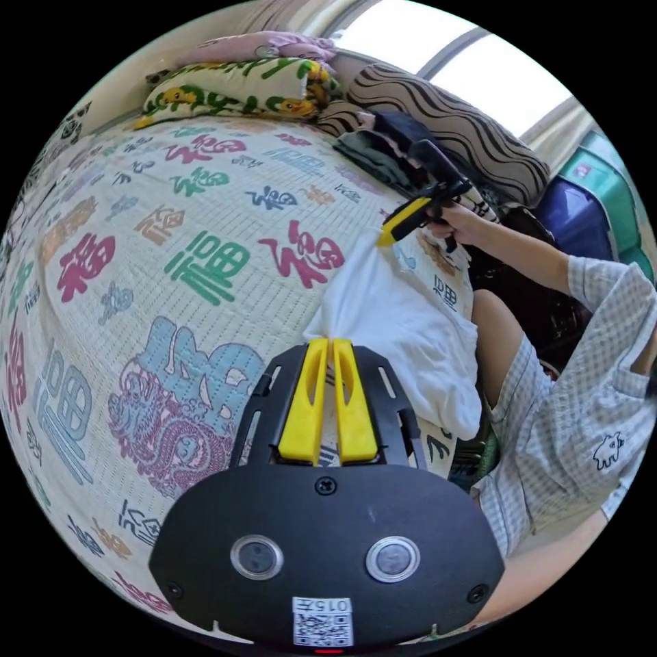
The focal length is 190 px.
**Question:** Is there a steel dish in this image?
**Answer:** No.

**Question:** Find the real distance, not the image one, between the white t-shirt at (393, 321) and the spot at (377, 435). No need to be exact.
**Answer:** About 8in.

